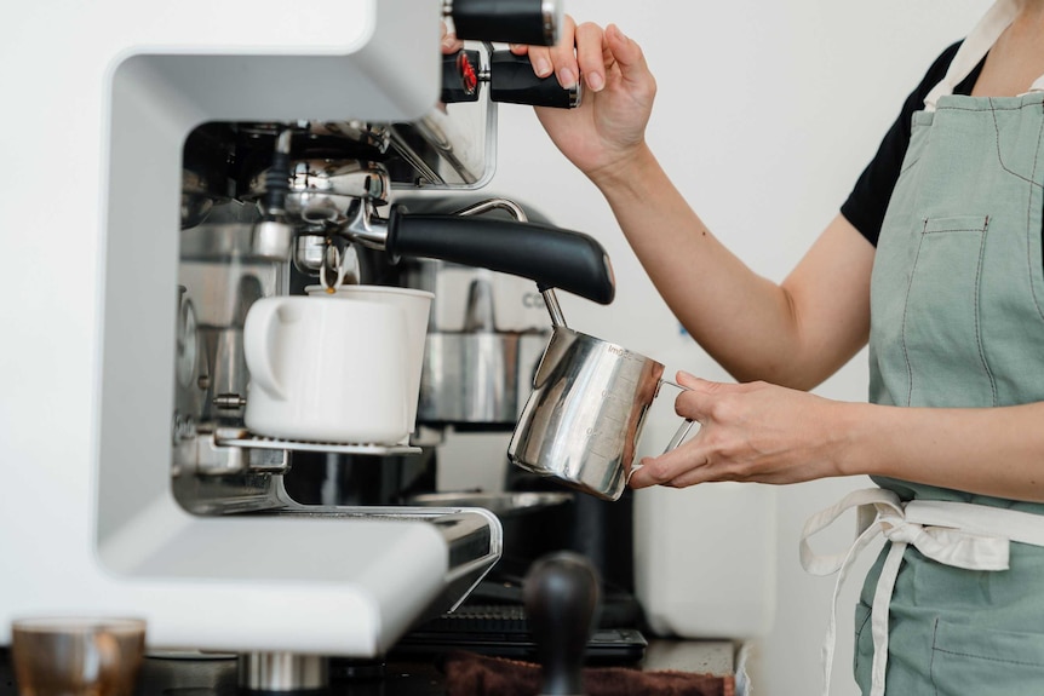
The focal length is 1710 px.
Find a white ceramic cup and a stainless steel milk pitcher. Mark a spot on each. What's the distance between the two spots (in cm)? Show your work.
White ceramic cup: pixel (327, 370), depth ≈ 101.5 cm
Stainless steel milk pitcher: pixel (588, 414), depth ≈ 118.6 cm
Offset in the image plane ≈ 16.4 cm
Depth offset = 118.6 - 101.5 = 17.1 cm
Distance = sqrt(offset in the image plane^2 + depth offset^2) = sqrt(16.4^2 + 17.1^2) = 23.7 cm
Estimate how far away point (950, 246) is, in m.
1.312
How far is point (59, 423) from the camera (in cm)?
94.6
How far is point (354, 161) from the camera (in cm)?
107.0
